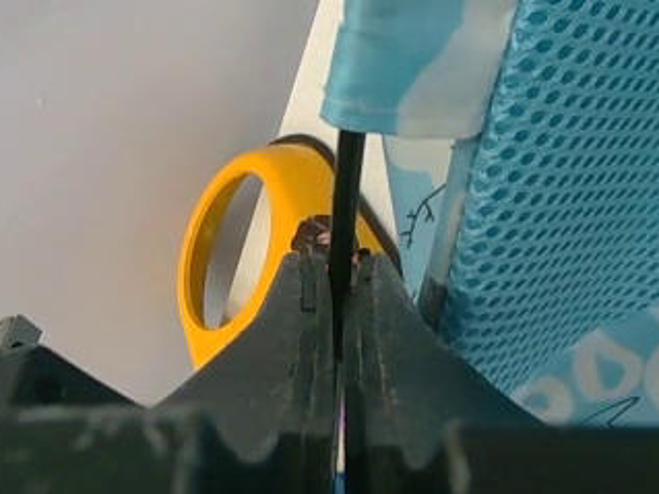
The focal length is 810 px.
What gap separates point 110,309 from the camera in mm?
714

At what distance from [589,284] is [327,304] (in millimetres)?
60

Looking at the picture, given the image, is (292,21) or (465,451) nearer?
(465,451)

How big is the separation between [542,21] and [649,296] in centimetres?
7.1

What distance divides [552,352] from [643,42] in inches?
2.43

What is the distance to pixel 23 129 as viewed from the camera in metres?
0.644

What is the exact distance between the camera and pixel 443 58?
0.373 ft

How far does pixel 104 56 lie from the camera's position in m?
0.668

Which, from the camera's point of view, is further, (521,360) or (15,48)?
(15,48)

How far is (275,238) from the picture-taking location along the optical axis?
23.23 inches

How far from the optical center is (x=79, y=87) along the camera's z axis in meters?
0.661

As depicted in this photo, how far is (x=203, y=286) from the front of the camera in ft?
2.319

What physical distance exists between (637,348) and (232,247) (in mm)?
579

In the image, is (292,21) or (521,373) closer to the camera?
(521,373)

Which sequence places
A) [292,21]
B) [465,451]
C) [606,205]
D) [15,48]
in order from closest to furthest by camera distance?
[465,451]
[606,205]
[15,48]
[292,21]

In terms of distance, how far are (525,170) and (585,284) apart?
0.035m

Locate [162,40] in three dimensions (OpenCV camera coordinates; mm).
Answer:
(-146, -180, 693)

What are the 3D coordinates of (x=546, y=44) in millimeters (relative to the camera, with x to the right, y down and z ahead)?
(32, -30, 115)

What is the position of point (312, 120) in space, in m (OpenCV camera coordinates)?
(-0.014, -0.108, 0.680)

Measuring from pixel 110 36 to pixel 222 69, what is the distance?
107 mm

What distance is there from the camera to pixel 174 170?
0.724 meters

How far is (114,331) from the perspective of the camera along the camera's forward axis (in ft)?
2.364

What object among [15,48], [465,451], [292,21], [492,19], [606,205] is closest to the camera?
[465,451]
